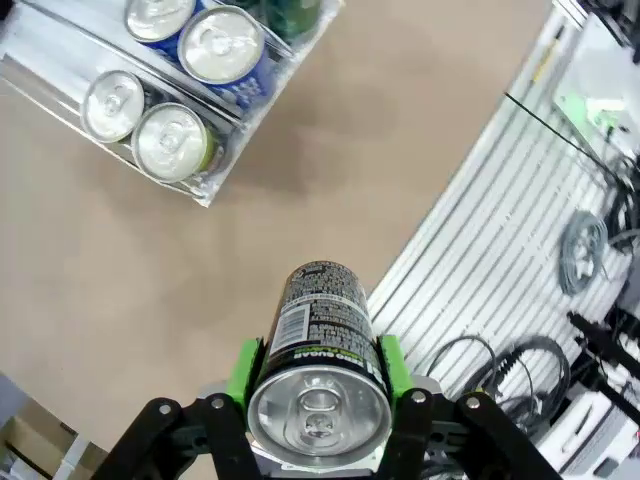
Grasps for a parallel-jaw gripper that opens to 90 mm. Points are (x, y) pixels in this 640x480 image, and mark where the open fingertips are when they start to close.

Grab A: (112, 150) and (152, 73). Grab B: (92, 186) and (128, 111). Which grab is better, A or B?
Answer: A

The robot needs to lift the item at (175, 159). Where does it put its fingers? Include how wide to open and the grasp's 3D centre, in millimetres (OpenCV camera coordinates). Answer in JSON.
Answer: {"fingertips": [[133, 165], [177, 88]], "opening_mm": 66, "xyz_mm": [-123, -85, 236]}

